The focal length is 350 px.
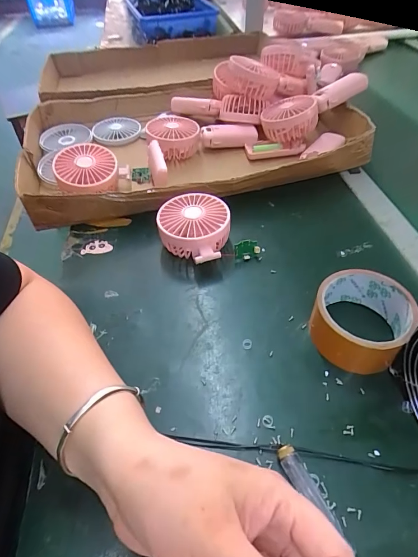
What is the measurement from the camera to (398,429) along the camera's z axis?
28.7 centimetres

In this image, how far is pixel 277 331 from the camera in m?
0.355

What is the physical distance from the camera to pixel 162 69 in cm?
72.8

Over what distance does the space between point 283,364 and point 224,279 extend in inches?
4.99

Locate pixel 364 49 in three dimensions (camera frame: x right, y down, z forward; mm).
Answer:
(396, -583, 883)

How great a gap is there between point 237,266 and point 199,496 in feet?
0.926

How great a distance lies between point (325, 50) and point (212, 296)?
0.877m

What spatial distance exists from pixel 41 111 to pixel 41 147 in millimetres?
81

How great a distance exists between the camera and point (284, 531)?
176 mm

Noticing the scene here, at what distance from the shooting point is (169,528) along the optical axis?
0.536ft

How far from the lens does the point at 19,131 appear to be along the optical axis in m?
1.252

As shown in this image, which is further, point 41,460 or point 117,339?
point 117,339

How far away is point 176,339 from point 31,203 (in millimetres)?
264

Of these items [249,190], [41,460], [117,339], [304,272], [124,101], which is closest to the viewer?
[41,460]

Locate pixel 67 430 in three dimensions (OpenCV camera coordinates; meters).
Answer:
(-0.088, 0.094, 0.215)

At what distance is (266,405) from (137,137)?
0.492m

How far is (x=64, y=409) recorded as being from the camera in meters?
0.233

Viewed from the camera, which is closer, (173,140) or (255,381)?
(255,381)

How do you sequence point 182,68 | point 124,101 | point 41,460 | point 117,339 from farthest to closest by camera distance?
point 182,68 → point 124,101 → point 117,339 → point 41,460

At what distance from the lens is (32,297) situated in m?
0.309

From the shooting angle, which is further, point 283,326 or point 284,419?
point 283,326

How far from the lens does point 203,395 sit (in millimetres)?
316

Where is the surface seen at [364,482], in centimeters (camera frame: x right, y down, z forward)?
(11.8, 15.5, 26.3)
